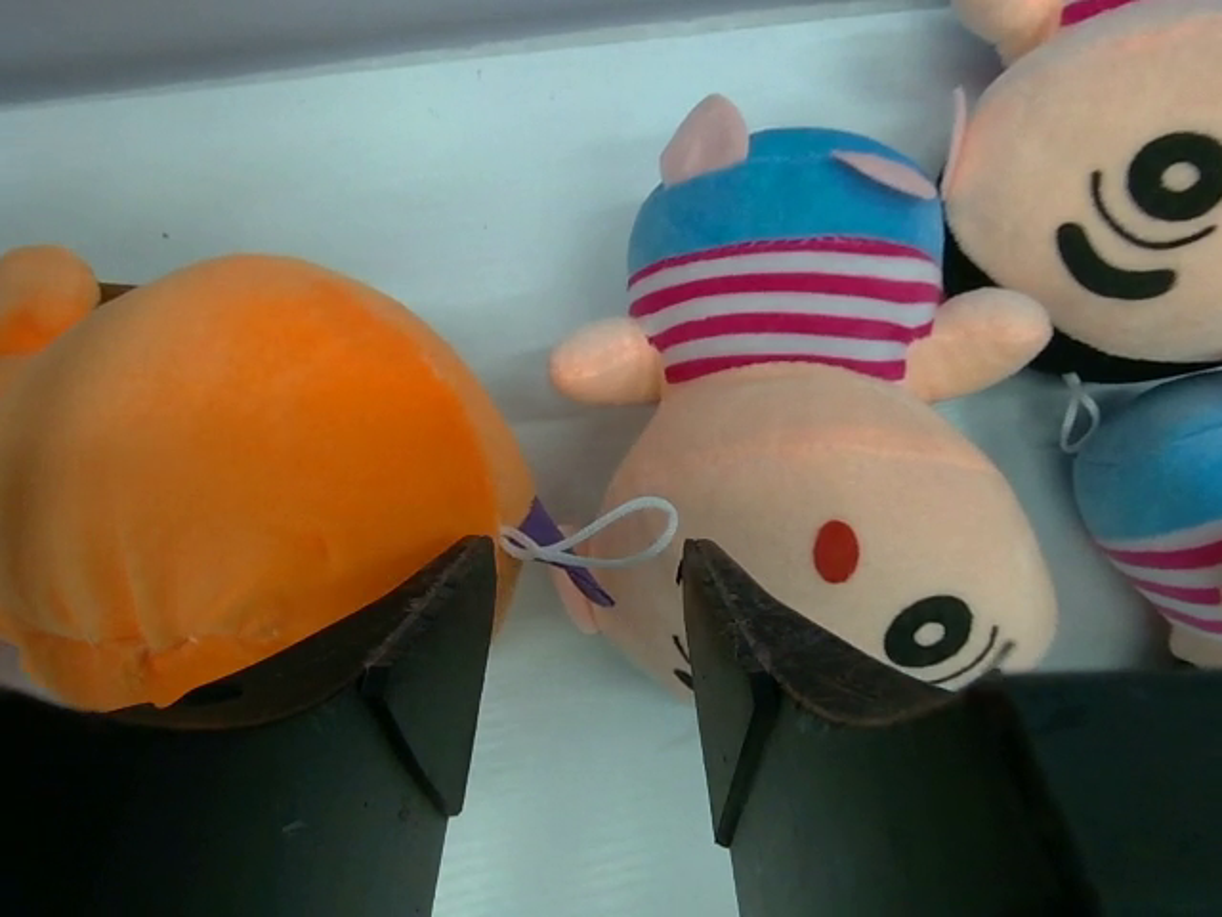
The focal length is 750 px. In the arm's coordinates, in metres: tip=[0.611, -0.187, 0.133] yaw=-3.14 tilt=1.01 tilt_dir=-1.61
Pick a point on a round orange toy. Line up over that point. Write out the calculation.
Round orange toy: at (228, 459)
Where the gripper would land: (584, 552)
Offset right in the image ≈ -0.065 m
Offset up in the image ≈ 0.016 m
Image right, in the arm's axes = (cos(yaw), sin(yaw)) = (cos(-3.14), sin(-3.14)) = (-1.000, -0.002)
Image up, in the arm's axes = (-sin(yaw), cos(yaw)) = (0.002, -1.000)
Move = offset right × image right + offset up × image up = -0.065 × (-1.000, -0.002) + 0.016 × (0.002, -1.000) = (0.065, -0.016) m
Target = tip + move = (0.611, -0.187) + (0.065, -0.016) = (0.676, -0.203) m
Distance to move = √(0.065² + (-0.016)²) = 0.067 m
Lined up before moving (within 0.02 m)? 0.067 ≥ 0.02, so no
